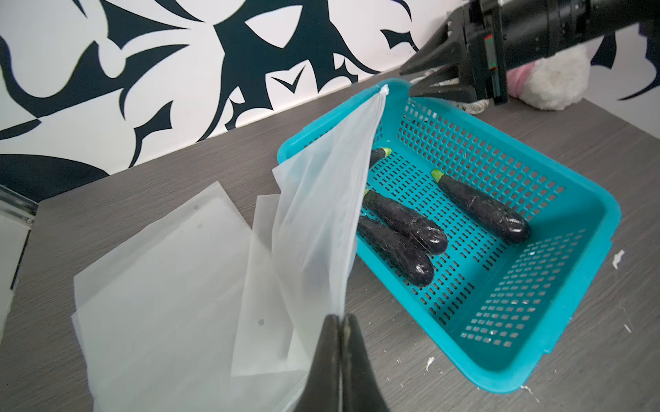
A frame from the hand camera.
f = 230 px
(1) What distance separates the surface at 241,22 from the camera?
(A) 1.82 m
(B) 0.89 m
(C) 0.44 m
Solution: C
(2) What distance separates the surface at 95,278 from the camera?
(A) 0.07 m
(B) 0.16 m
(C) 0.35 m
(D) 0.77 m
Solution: C
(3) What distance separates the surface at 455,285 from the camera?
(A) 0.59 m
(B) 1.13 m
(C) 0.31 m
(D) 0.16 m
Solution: C
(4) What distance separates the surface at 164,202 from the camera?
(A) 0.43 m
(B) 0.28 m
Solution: A
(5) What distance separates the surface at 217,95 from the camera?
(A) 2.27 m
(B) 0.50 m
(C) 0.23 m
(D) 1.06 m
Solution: B
